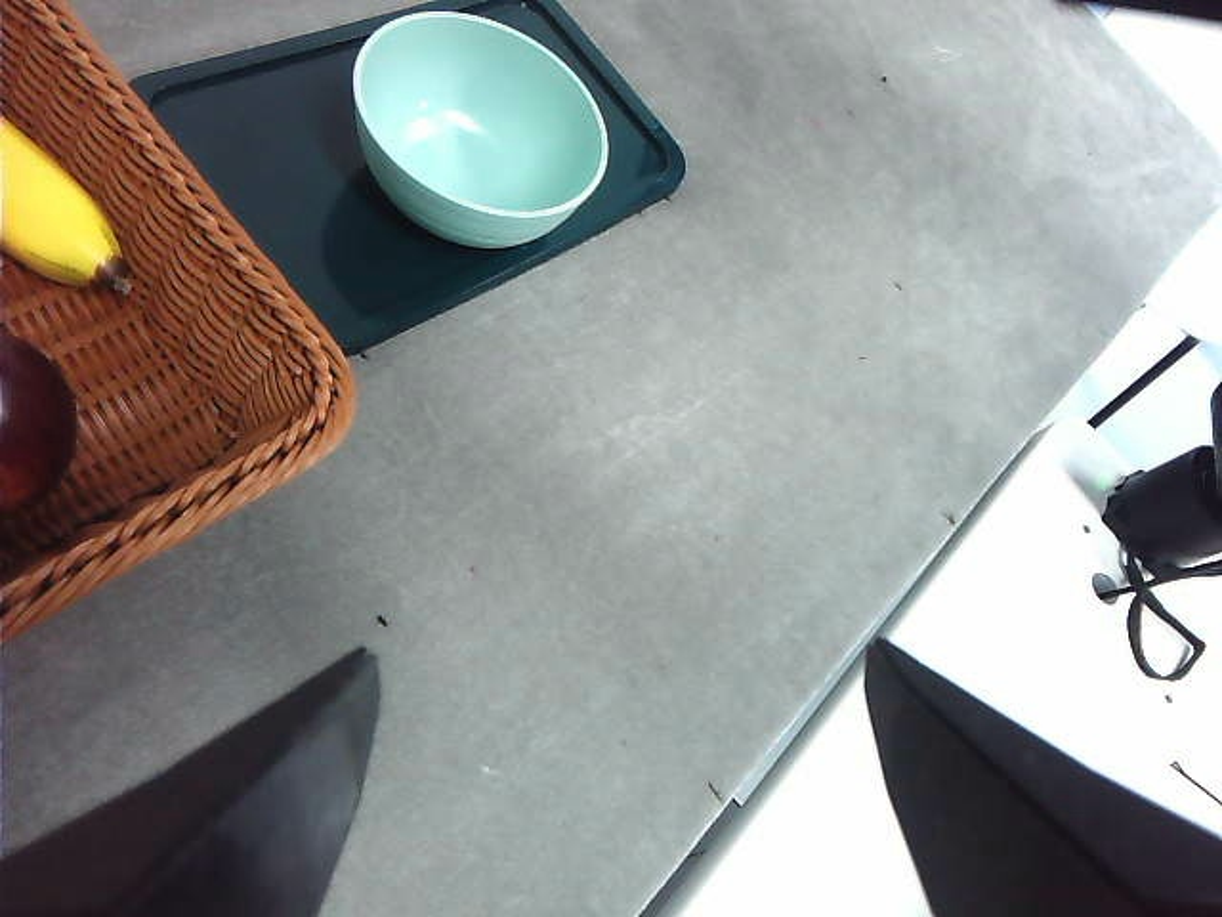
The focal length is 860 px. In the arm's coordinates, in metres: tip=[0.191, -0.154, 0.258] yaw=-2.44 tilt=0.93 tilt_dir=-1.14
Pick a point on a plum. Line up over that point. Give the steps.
Plum: pixel (29, 417)
Where the gripper would land: (414, 854)
Gap right in the picture ≈ -0.142 m
Gap up in the picture ≈ 0.115 m
Picture right, in the arm's axes = (cos(yaw), sin(yaw)) = (cos(-2.44), sin(-2.44)) = (-0.764, -0.645)
Picture up, in the arm's axes = (-sin(yaw), cos(yaw)) = (0.645, -0.764)
Move = gap right × picture right + gap up × picture up = -0.142 × (-0.764, -0.645) + 0.115 × (0.645, -0.764) = (0.183, 0.004) m
New position = tip + move = (0.191, -0.154) + (0.183, 0.004) = (0.374, -0.150) m
Distance to move = √(0.183² + 0.004²) = 0.183 m
Already lined up (within 0.02 m)? 0.183 ≥ 0.02, so no
